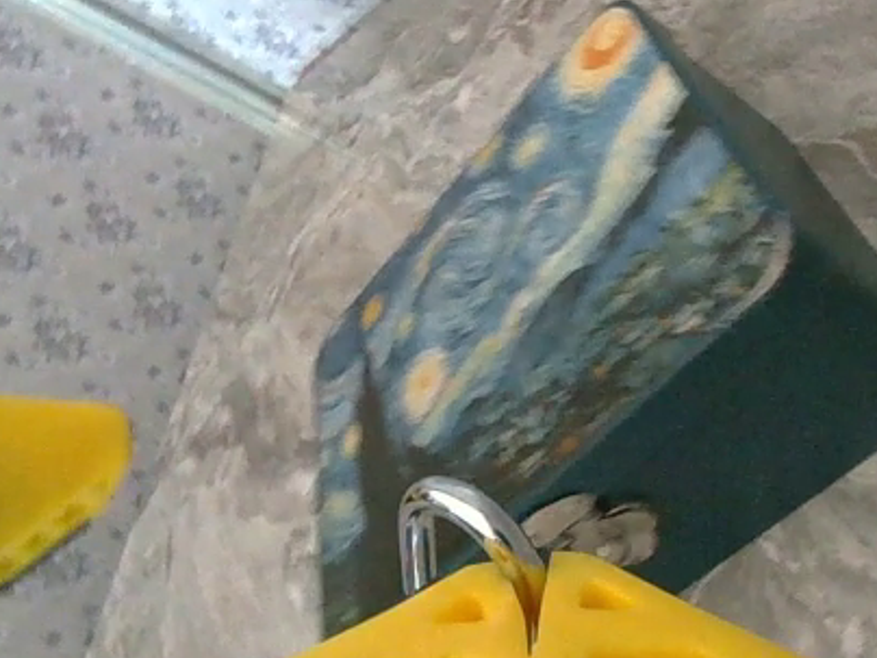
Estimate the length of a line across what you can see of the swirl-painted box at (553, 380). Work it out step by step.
True size ≈ 14.2 cm
Edge pixels: (425, 218), (705, 573)
Size in the image = √((705 − 425)² + (573 − 218)²) = 452 px
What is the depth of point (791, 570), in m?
0.219
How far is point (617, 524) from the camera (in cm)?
20.7
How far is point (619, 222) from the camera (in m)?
0.206
